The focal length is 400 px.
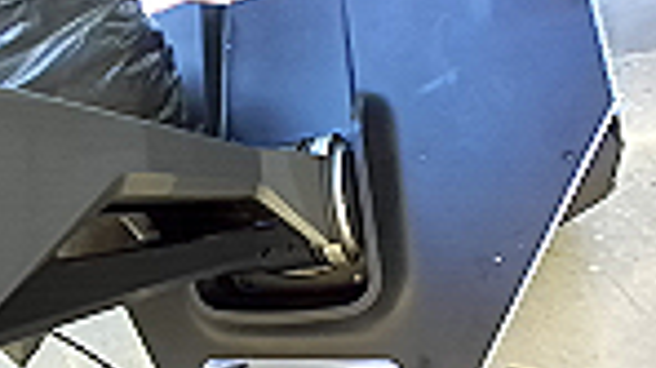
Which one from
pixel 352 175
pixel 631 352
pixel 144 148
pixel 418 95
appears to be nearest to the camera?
pixel 144 148

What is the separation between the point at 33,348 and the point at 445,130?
1.451 feet

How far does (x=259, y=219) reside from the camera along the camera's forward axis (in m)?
0.29

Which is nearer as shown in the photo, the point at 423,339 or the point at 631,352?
the point at 423,339

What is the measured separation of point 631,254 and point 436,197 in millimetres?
385

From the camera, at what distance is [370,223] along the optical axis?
0.36 metres

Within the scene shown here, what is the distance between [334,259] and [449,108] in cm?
18.8

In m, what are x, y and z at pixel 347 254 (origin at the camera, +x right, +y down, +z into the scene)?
(0.017, 0.063, 0.352)

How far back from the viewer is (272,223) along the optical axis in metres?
0.29

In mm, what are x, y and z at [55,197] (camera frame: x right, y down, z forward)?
(-88, 4, 128)

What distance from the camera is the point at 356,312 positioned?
0.37m

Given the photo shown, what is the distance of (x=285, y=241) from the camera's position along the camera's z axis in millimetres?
292

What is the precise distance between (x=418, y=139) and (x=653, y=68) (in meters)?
0.44

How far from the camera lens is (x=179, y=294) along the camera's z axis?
46.7 centimetres

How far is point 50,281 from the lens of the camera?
13.5cm

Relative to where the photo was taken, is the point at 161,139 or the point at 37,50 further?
the point at 37,50

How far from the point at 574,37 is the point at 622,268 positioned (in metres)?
0.38

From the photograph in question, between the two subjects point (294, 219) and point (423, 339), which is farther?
point (423, 339)

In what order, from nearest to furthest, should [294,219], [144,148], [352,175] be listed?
[144,148] < [294,219] < [352,175]

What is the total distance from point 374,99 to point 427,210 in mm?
127

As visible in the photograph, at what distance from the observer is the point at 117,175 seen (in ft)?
0.50

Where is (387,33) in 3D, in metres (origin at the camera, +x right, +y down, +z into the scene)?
(0.063, -0.159, 0.429)

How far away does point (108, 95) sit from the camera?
33.7 centimetres
